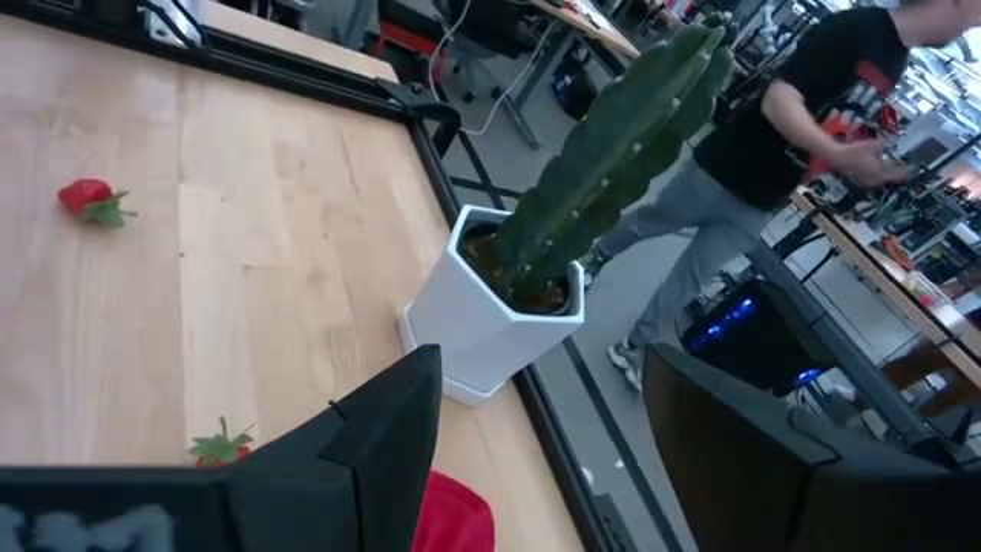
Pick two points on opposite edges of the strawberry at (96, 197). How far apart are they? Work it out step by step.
Actual span ~ 3.4 cm
Opposite edges: (93, 221), (100, 179)
Apparent span = sqrt((100 - 93)**2 + (221 - 179)**2) = 43 px
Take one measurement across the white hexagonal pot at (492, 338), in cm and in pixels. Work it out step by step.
Actual span ~ 11.6 cm
Opposite edges: (432, 271), (544, 352)
Apparent span = sqrt((544 - 432)**2 + (352 - 271)**2) = 138 px
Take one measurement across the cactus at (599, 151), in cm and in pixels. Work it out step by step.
Actual span ~ 6.7 cm
Opposite edges: (574, 127), (643, 193)
Apparent span = sqrt((643 - 574)**2 + (193 - 127)**2) = 95 px
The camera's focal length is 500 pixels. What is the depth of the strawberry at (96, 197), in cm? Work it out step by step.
Depth = focal length * actual span / apparent span = 500 * 3.4 / 43 = 39.5 cm
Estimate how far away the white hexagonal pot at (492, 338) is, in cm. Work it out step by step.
Depth = focal length * actual span / apparent span = 500 * 11.6 / 138 = 42.0 cm
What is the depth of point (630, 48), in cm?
307.3
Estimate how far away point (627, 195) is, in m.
0.35
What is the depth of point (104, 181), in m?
0.42
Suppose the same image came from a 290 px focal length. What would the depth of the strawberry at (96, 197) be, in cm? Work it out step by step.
Depth = focal length * actual span / apparent span = 290 * 3.4 / 43 = 22.9 cm
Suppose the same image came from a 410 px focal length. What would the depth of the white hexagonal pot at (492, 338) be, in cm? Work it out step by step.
Depth = focal length * actual span / apparent span = 410 * 11.6 / 138 = 34.5 cm
